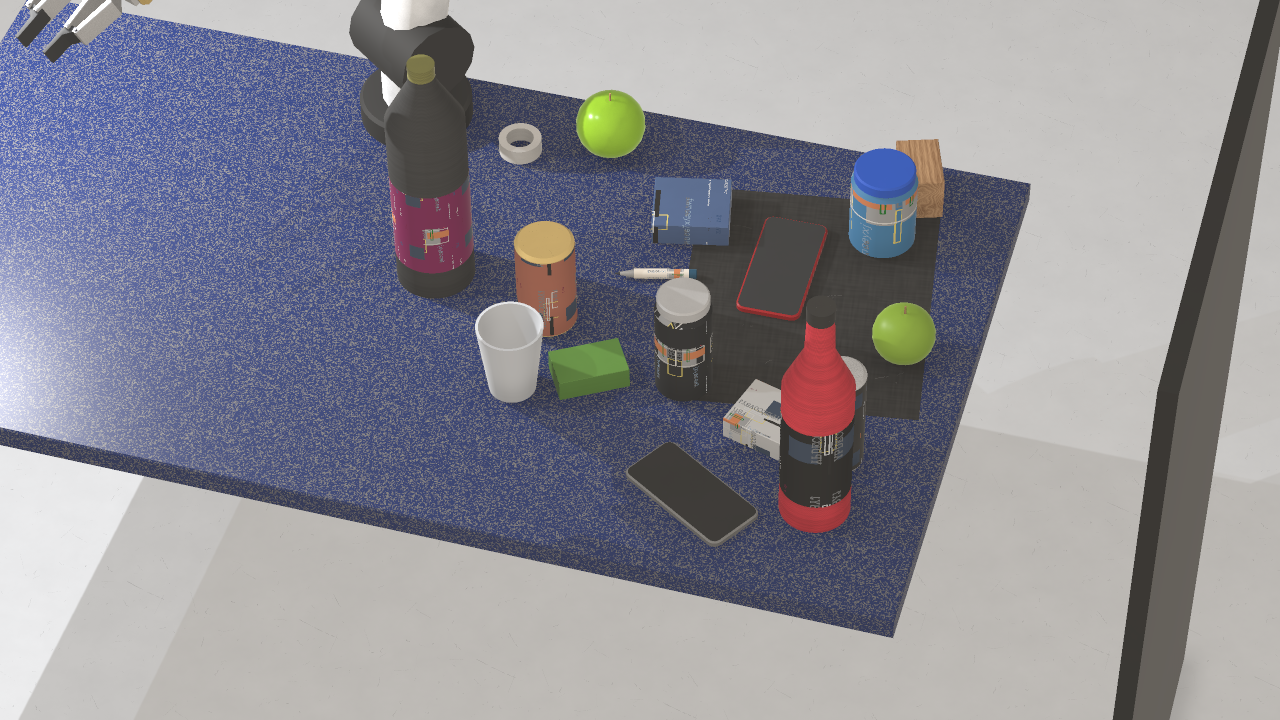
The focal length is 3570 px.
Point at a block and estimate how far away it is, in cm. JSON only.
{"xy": [589, 368], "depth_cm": 386.7}
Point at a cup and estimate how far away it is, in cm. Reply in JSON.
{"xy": [510, 349], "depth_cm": 379.6}
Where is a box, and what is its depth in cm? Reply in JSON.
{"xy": [691, 211], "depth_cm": 402.7}
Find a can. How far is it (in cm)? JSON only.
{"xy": [547, 274], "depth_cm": 386.0}
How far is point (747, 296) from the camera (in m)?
3.964
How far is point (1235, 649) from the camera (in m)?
4.638
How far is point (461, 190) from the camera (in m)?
3.885
